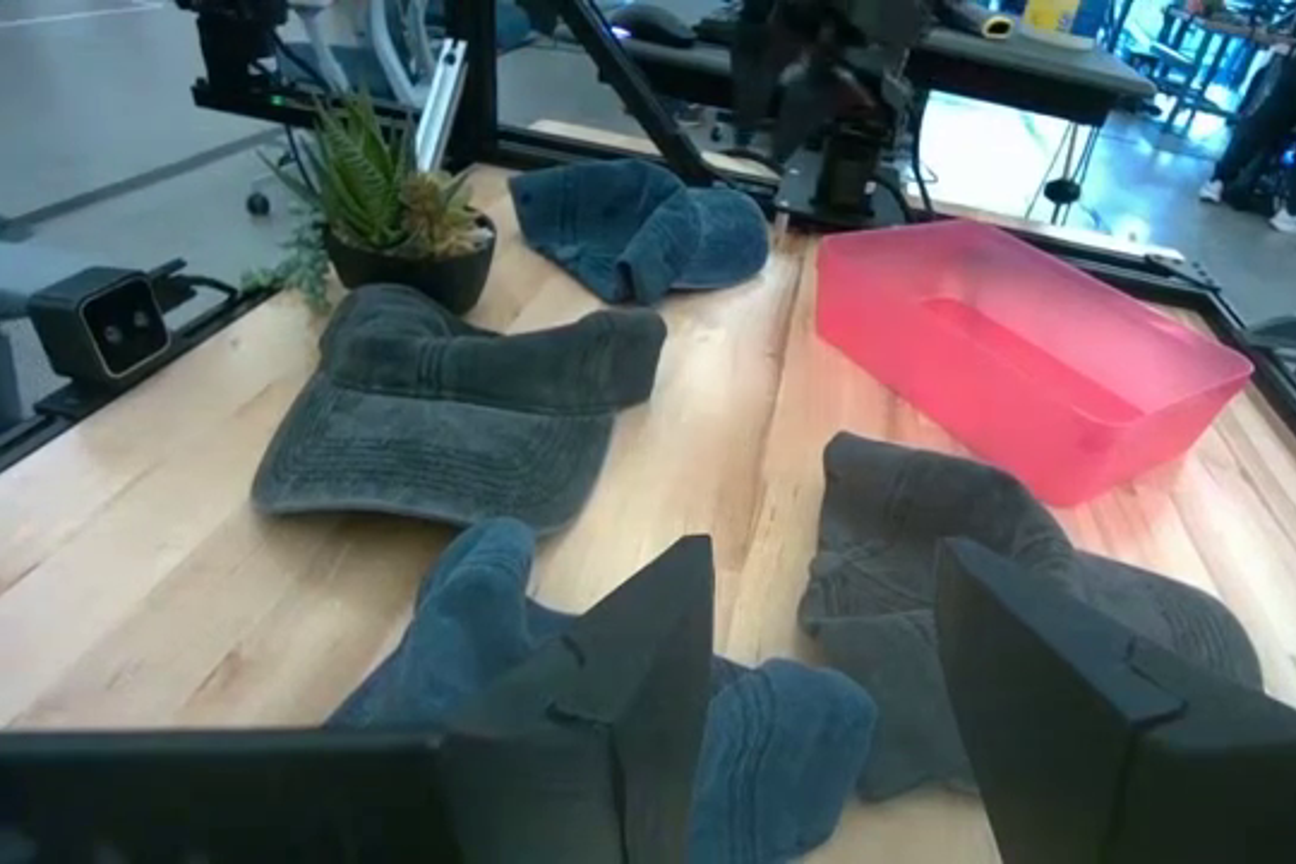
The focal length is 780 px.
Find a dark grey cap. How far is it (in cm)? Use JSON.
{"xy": [447, 421], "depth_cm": 36.6}
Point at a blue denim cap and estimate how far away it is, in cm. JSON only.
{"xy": [651, 238], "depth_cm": 57.2}
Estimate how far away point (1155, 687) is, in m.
0.065
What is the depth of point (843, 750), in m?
0.261
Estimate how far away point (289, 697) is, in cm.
28.3
